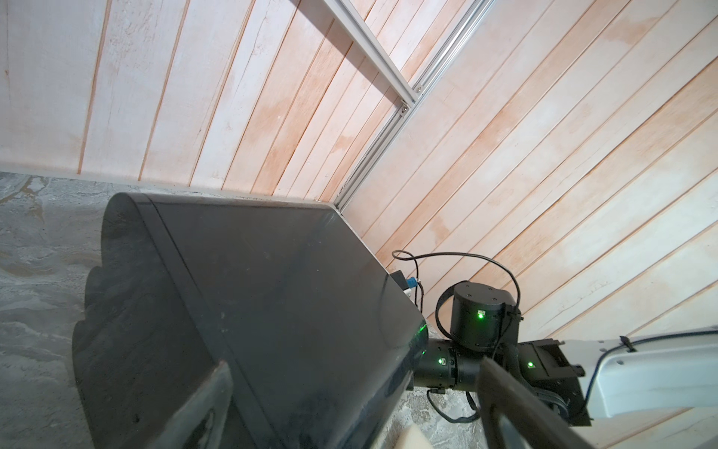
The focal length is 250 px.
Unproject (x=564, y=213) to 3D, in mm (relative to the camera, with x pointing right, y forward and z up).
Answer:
(490, 582, 36)

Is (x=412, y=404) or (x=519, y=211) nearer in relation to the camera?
(x=412, y=404)

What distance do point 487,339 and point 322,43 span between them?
0.524 m

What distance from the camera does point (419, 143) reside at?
2.426ft

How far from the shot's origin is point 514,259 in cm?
63.5

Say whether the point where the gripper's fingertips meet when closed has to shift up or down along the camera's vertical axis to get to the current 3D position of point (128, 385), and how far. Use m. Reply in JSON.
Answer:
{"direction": "down", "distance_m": 0.035}

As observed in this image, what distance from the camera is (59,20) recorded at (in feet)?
0.863

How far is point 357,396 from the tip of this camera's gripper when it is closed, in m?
0.049

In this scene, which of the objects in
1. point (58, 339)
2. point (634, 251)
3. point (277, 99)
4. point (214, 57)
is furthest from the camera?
point (634, 251)

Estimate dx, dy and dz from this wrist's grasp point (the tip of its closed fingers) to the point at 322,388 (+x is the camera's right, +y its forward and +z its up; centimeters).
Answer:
(-1.5, 2.7, -2.2)

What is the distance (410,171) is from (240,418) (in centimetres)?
73.5

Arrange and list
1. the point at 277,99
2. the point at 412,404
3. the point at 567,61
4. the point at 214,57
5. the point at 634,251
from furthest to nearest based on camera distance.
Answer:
the point at 567,61
the point at 634,251
the point at 277,99
the point at 412,404
the point at 214,57

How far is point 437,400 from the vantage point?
1.514 ft

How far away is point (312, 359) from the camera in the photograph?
13.1 centimetres

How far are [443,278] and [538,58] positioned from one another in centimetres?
55.5

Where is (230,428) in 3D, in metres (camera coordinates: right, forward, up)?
(-0.045, 0.092, -0.068)

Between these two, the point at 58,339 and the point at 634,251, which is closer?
the point at 58,339

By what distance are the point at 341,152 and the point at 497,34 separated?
477 mm

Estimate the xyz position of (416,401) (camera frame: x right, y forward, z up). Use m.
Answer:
(0.108, 0.425, -0.272)

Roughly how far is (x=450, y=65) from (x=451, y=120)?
0.137 metres

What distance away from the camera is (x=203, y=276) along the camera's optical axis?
0.419 ft

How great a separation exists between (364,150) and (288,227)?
62.6 centimetres

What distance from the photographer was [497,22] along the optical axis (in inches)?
24.72

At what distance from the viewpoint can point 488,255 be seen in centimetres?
66.2

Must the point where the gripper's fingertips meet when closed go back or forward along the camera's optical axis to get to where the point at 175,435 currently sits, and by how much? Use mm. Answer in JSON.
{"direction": "back", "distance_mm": 30}

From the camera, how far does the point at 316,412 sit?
11.2 cm

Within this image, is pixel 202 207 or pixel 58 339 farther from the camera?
pixel 58 339
